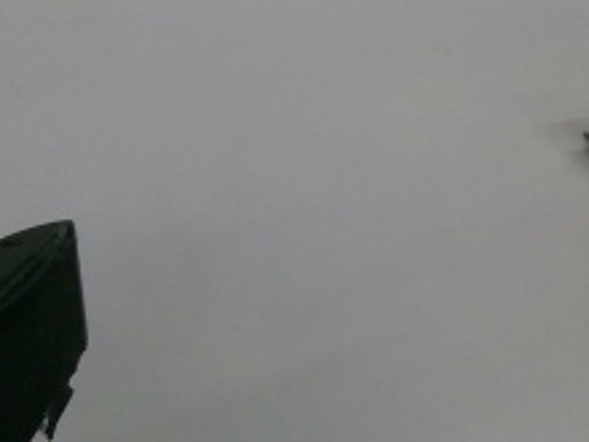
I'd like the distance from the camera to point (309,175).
0.253 m
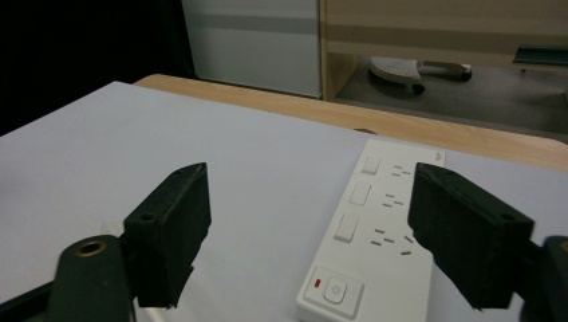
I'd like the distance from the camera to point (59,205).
0.346 m
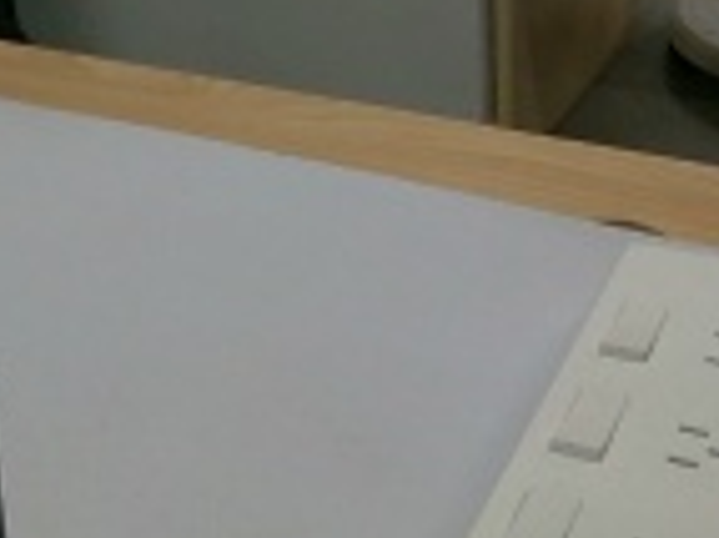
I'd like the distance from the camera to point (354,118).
0.564 m
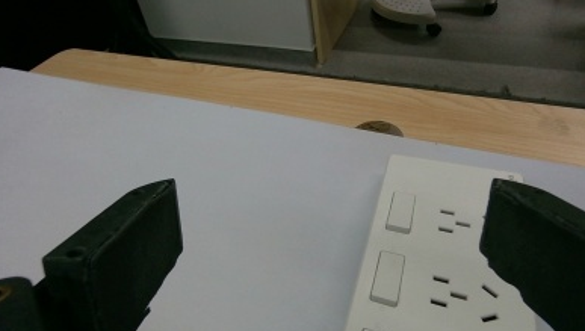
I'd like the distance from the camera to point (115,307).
0.064 m
